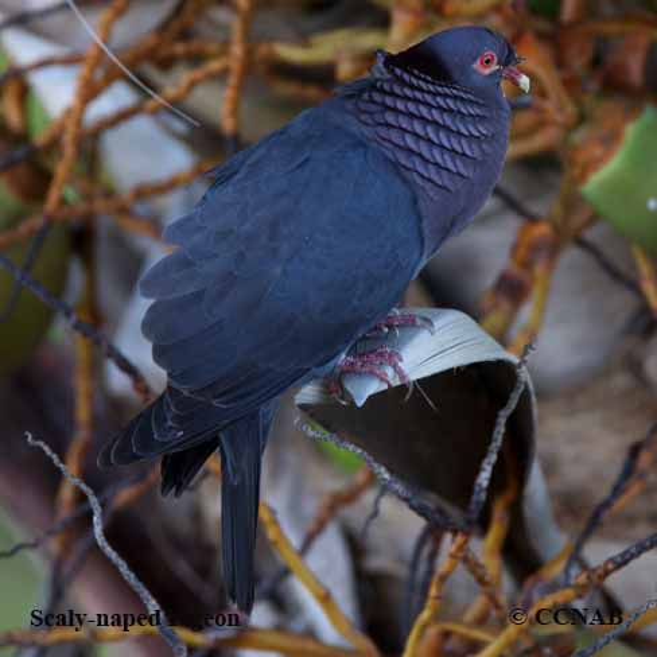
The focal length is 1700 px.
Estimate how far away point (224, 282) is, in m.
0.877
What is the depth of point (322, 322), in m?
0.886
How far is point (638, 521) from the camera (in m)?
1.140
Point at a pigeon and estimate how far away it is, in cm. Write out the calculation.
Pixel: (313, 261)
Edges: (163, 492), (478, 27)
Apparent span = sqrt((478 - 163)**2 + (492 - 27)**2) = 562 px
Actual span ~ 29.0 cm
Distance from the camera = focal length * actual span / apparent span = 1700 * 29.0 / 562 = 87.7 cm
